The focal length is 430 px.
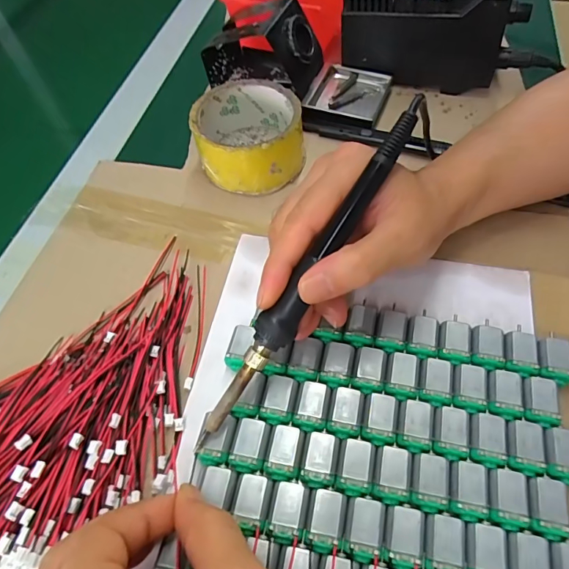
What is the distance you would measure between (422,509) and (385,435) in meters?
0.038

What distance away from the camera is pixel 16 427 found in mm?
245

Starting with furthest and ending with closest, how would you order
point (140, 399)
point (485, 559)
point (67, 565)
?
point (140, 399)
point (485, 559)
point (67, 565)

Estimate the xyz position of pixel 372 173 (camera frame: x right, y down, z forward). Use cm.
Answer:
(4.6, -5.8, 22.1)

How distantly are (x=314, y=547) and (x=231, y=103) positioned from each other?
0.321 meters

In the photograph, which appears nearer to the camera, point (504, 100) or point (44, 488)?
point (44, 488)

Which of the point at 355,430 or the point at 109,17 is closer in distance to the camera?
the point at 355,430

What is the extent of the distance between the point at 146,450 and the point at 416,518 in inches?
5.83

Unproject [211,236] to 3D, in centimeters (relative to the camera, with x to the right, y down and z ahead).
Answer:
(-5.4, -3.7, 33.0)

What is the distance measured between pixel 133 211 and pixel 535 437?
0.314m

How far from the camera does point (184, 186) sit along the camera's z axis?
356mm

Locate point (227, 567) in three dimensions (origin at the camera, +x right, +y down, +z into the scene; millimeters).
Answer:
(-20, 104, 164)

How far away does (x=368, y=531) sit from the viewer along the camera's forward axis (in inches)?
8.36

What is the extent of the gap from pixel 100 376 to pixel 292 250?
0.448 feet

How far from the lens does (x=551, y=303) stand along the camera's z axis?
0.926 feet

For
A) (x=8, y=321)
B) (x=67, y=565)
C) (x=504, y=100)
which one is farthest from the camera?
(x=504, y=100)

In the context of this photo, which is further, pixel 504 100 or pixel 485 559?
pixel 504 100

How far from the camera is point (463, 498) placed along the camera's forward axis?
0.707 feet

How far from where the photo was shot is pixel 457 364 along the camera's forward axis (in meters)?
0.253

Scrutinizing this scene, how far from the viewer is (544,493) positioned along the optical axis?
0.214 meters

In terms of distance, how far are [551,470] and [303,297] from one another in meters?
0.157

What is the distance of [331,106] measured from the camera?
386 mm

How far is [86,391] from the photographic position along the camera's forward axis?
25.6 cm
